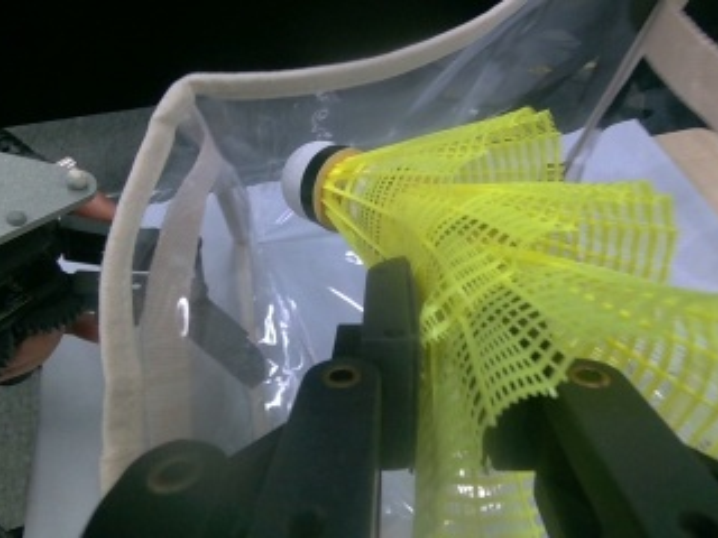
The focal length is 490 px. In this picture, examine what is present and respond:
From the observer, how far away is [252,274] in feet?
1.124

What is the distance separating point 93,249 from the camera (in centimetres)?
20.4

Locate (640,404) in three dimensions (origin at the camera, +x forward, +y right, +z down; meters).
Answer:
(0.063, 0.038, 0.018)

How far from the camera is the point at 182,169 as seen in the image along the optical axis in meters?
0.188

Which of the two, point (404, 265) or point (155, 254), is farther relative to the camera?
point (155, 254)

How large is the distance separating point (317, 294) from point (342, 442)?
0.281 metres

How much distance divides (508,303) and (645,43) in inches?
9.10

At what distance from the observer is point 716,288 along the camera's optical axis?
342 millimetres

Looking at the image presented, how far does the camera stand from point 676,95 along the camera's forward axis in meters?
0.245

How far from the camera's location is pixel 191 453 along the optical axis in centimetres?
6.3

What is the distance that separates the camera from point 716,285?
34.3 centimetres

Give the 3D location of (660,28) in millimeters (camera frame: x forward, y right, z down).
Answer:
(227, 148, -118)

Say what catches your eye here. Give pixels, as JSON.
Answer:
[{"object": "shuttlecock", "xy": [544, 270]}]

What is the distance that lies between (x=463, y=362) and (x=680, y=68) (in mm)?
224

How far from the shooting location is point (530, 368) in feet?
0.239

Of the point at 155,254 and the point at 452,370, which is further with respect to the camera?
the point at 155,254

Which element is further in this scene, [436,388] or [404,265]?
[404,265]

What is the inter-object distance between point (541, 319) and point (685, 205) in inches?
15.59
